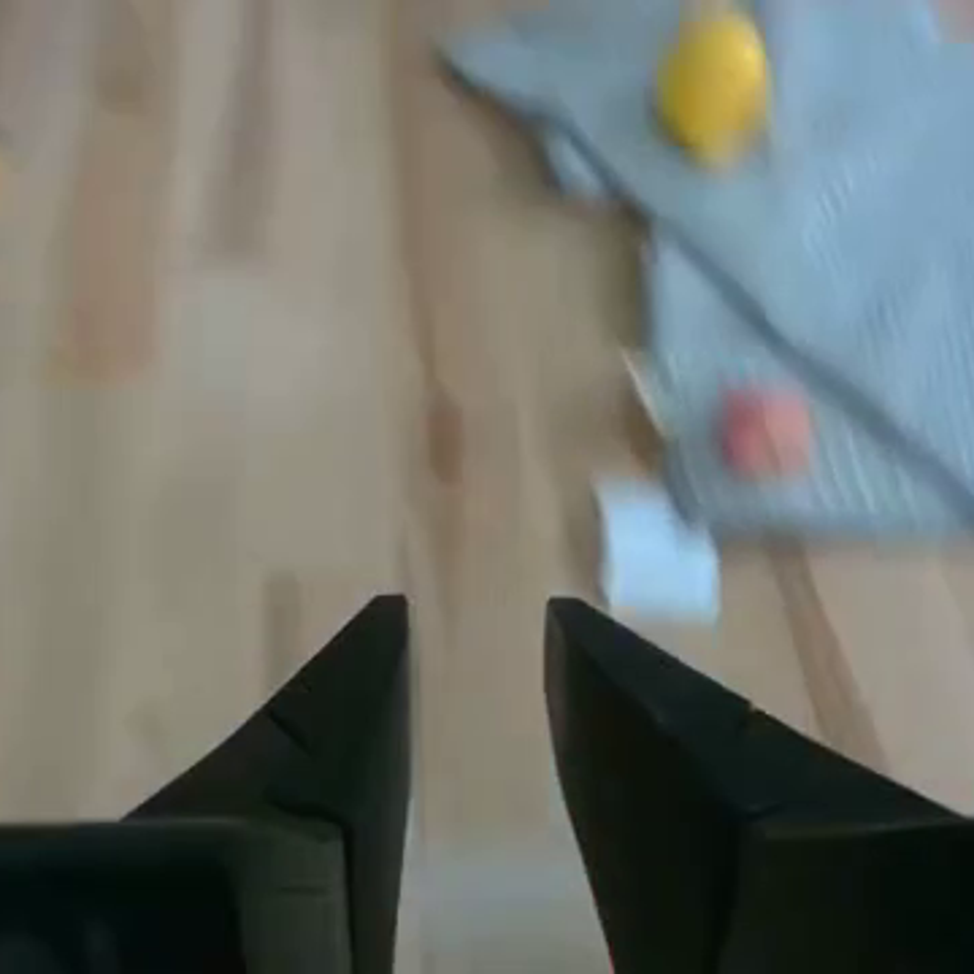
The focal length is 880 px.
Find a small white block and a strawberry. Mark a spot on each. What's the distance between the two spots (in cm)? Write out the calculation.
Small white block: at (656, 553), depth: about 28.7 cm
Strawberry: at (769, 428), depth: about 29.0 cm
Difference in the image plane: about 5.6 cm
Depth difference = 29.0 - 28.7 = 0.3 cm
Straight-line distance = sqrt(difference in the image plane^2 + depth difference^2) = sqrt(5.6^2 + 0.3^2) = 5.6 cm
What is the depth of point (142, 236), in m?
0.35
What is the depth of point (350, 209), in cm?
36.1
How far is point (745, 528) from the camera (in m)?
0.29
